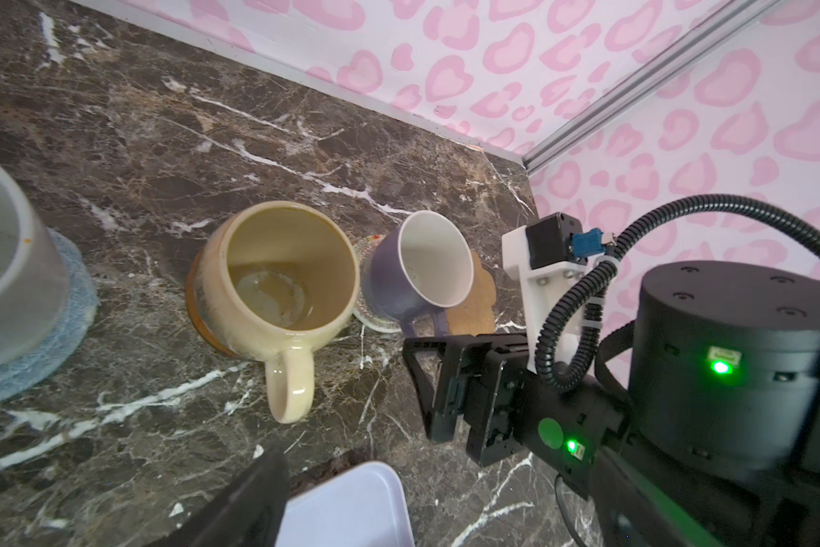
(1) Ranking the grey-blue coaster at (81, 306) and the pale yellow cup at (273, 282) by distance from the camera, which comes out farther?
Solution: Looking at the grey-blue coaster at (81, 306) and the pale yellow cup at (273, 282), the one further back is the pale yellow cup.
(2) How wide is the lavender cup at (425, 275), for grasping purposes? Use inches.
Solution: The physical width of the lavender cup at (425, 275) comes out to 3.5 inches.
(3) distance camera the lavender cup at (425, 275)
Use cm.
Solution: From the lens, the lavender cup at (425, 275) is about 34.3 centimeters away.
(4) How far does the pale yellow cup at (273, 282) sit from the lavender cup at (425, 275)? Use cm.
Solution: The actual distance between the lavender cup at (425, 275) and the pale yellow cup at (273, 282) is close to 14.5 centimeters.
